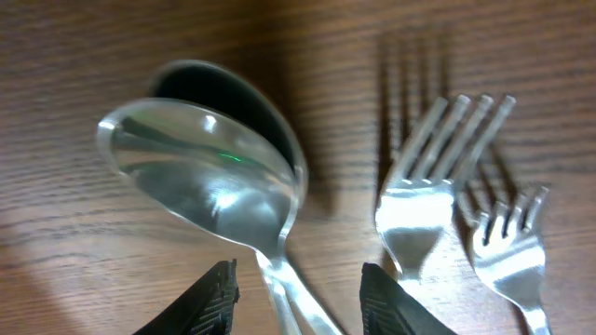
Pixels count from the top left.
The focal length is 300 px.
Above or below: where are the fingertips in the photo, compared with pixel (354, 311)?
In the photo, the fingertips are above pixel (354, 311).
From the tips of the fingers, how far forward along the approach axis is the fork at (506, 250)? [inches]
About 0.8 inches, forward only.
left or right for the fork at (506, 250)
The answer is right.
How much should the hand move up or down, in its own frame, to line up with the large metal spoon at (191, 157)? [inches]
The gripper should go 1.5 inches up.
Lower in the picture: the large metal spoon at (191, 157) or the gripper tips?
In the picture, the gripper tips appear lower than the large metal spoon at (191, 157).
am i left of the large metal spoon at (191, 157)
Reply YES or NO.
NO
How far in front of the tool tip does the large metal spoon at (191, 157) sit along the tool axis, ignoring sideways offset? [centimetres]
0.5 centimetres or so.
